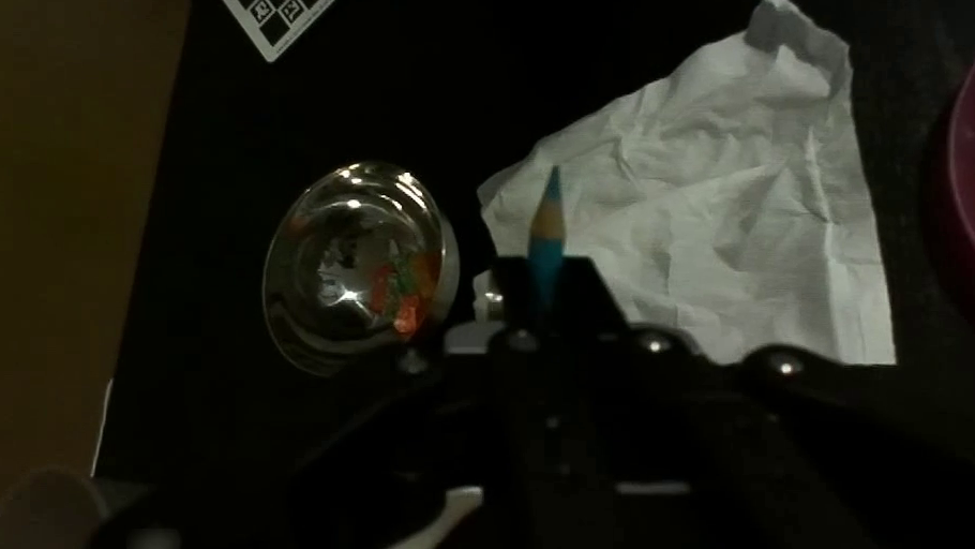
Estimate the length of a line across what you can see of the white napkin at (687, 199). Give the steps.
True size ≈ 18.3 cm
Edge pixels: (491, 231), (861, 171)
Size in pixels = √((861 − 491)² + (231 − 171)²) = 375 px
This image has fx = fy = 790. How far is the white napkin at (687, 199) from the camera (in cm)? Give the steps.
Depth = focal length × true size / size in pixels = 790 × 18.3 / 375 = 38.6 cm
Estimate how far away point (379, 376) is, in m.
0.116
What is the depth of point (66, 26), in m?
0.571
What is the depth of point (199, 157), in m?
0.616
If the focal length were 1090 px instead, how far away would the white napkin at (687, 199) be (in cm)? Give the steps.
Depth = focal length × true size / size in pixels = 1090 × 18.3 / 375 = 53.2 cm
